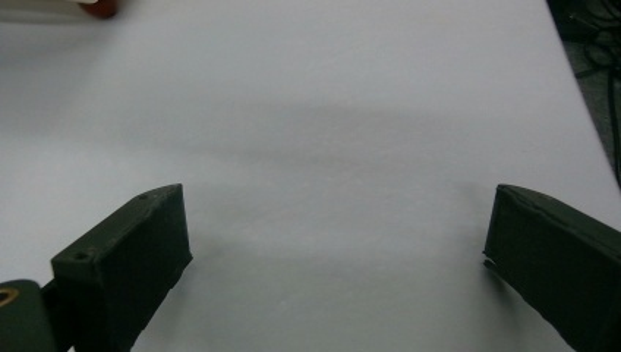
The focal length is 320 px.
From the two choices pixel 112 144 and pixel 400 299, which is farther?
pixel 112 144

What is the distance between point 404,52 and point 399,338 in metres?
0.120

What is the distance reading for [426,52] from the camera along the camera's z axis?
14.7 cm

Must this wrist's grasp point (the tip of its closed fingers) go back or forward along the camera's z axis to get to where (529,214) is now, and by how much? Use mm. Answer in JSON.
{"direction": "back", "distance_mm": 38}

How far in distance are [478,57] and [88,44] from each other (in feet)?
0.610

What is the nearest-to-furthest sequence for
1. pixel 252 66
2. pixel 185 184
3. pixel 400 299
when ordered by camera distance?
1. pixel 400 299
2. pixel 185 184
3. pixel 252 66

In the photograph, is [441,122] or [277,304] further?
[441,122]

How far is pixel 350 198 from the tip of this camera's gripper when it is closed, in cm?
0.6

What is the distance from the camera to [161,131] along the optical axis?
0.130 m

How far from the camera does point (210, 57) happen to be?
0.487 ft

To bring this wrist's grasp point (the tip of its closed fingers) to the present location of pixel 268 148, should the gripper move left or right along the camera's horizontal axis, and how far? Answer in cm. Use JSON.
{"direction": "left", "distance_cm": 2.5}

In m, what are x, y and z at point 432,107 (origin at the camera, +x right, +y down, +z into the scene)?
(0.051, -0.029, 0.131)

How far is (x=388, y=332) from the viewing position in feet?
0.308

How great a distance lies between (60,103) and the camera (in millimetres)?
138

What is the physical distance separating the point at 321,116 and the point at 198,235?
0.066m

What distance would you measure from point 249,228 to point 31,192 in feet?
0.278

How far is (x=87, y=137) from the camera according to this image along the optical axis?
129mm

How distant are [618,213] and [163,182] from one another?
16.2 cm

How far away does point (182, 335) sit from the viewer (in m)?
0.095

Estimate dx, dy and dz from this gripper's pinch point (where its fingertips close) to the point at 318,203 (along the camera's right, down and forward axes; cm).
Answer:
(-0.6, 0.1, 0.1)

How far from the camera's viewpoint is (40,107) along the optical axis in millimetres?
137

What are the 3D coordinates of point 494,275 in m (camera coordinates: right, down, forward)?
(0.059, 0.031, 0.101)

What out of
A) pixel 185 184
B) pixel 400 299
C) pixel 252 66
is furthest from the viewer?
pixel 252 66

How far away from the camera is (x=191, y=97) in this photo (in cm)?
13.8

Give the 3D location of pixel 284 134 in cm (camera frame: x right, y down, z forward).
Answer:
(-1.0, -1.7, 12.7)

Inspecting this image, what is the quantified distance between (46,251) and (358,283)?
0.105m

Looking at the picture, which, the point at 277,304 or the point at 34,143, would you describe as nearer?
the point at 277,304
